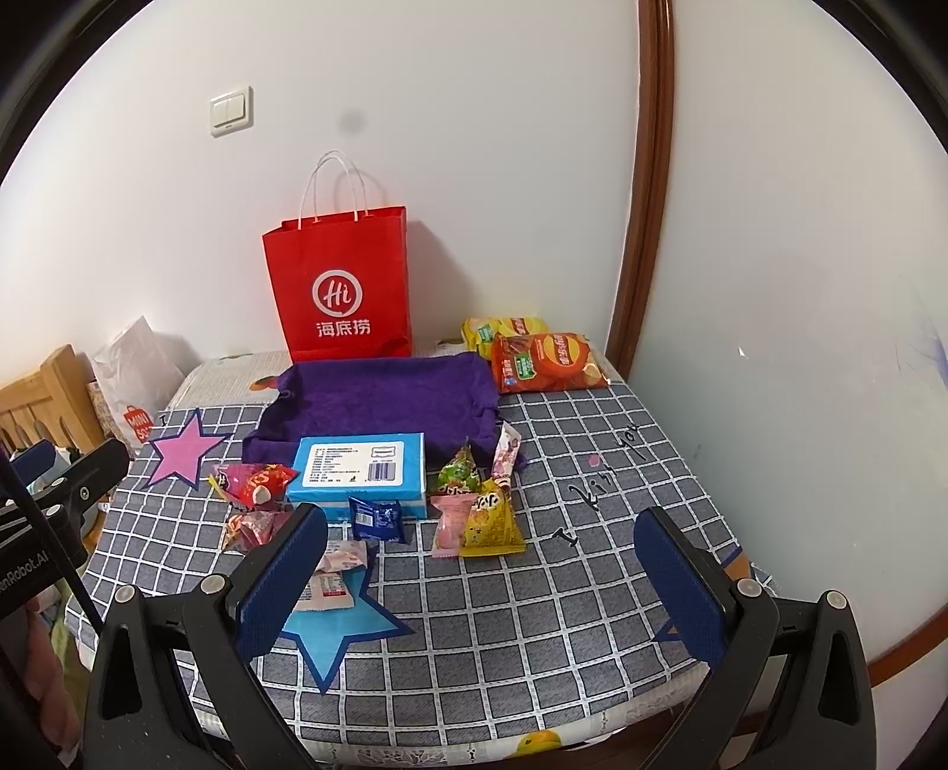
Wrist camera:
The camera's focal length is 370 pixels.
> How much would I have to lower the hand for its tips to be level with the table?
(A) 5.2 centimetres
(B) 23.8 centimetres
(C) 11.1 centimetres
B
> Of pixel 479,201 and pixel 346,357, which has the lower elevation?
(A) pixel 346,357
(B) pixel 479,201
A
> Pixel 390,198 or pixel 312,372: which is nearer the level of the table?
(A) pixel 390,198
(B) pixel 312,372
B
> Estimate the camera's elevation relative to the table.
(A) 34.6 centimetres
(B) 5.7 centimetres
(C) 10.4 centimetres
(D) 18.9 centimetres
A
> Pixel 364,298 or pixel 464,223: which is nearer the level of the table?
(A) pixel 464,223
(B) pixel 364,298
B
